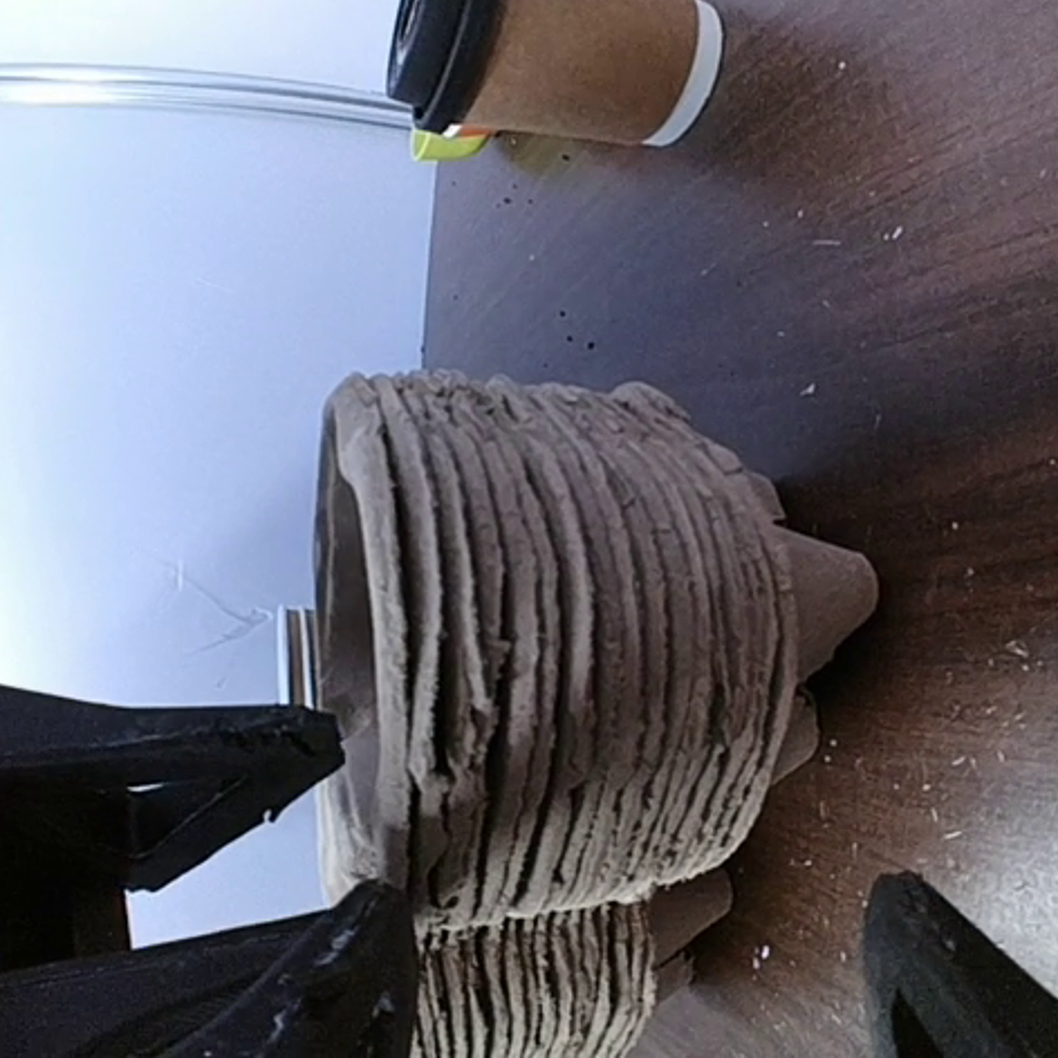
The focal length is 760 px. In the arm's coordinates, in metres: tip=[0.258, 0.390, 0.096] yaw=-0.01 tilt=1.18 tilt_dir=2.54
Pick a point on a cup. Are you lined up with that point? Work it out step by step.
Cup: pixel (606, 61)
Where the gripper would land, going straight down: (636, 923)
Error right in the picture ≈ -0.089 m
Error up in the picture ≈ 0.216 m
Picture right, in the arm's axes = (cos(yaw), sin(yaw)) = (cos(-0.01), sin(-0.01)) = (1.000, -0.010)
Picture up, in the arm's axes = (-sin(yaw), cos(yaw)) = (0.010, 1.000)
Move = error right × picture right + error up × picture up = -0.089 × (1.000, -0.010) + 0.216 × (0.010, 1.000) = (-0.087, 0.217) m
Target = tip + move = (0.258, 0.390) + (-0.087, 0.217) = (0.171, 0.607) m
Distance to move = √((-0.087)² + 0.217²) = 0.234 m
Lined up (within 0.02 m)? 0.234 ≥ 0.02, so no
